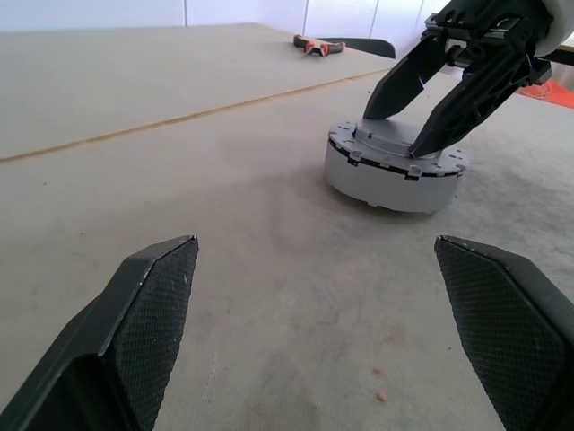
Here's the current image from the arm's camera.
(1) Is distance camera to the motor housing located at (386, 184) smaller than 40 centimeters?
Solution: Yes.
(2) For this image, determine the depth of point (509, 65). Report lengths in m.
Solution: Approximately 0.186 meters.
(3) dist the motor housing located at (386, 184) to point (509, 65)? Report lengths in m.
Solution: Approximately 0.091 meters.
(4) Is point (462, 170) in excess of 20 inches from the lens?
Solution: No.
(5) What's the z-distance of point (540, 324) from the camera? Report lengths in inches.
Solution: Approximately 2.4 inches.
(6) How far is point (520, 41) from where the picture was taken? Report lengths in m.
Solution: Approximately 0.185 meters.
